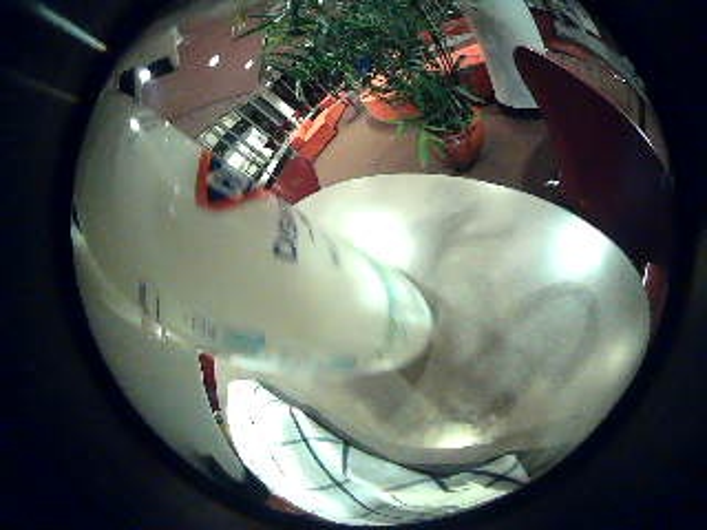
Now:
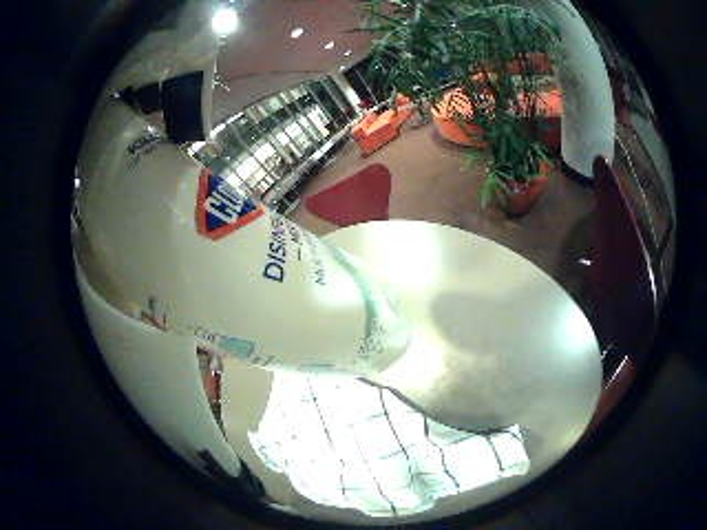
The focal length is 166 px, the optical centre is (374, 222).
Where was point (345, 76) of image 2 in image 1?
[274, 90]
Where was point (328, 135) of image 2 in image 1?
[271, 155]
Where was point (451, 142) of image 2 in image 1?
[388, 123]
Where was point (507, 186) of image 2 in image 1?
[442, 140]
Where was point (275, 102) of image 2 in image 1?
[211, 137]
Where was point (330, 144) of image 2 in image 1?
[275, 162]
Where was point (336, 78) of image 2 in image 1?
[265, 95]
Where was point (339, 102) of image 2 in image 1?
[273, 118]
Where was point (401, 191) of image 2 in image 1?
hidden
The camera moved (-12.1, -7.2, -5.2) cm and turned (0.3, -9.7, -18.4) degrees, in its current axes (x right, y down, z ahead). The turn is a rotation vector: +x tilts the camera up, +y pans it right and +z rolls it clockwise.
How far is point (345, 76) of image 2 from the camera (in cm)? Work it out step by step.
Same point in image 1: (274, 90)
Lens distortion: too large to triangulate
Depth ~ 494.7 cm
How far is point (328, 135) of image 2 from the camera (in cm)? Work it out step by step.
Same point in image 1: (271, 155)
Lens distortion: too large to triangulate
Depth ~ 540.8 cm
